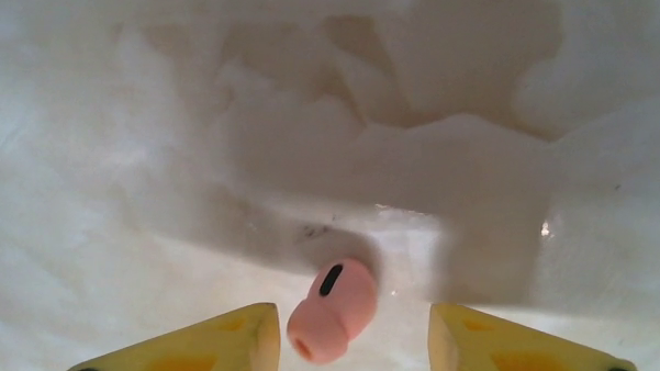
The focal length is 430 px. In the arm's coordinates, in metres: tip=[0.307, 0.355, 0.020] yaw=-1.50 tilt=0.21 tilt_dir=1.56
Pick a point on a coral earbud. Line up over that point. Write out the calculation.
Coral earbud: at (337, 308)
Spot straight below the gripper: (354, 323)
Offset right in the image ≈ -0.002 m
Offset up in the image ≈ 0.007 m
Image right, in the arm's axes = (cos(yaw), sin(yaw)) = (cos(-1.50), sin(-1.50)) = (0.071, -0.997)
Image up, in the arm's axes = (-sin(yaw), cos(yaw)) = (0.997, 0.071)
Move = offset right × image right + offset up × image up = -0.002 × (0.071, -0.997) + 0.007 × (0.997, 0.071) = (0.007, 0.002) m
New position = tip + move = (0.307, 0.355) + (0.007, 0.002) = (0.314, 0.357) m
Length of the move = √(0.007² + 0.002²) = 0.007 m
Lined up before the move (within 0.02 m)? 0.007 < 0.02, so yes
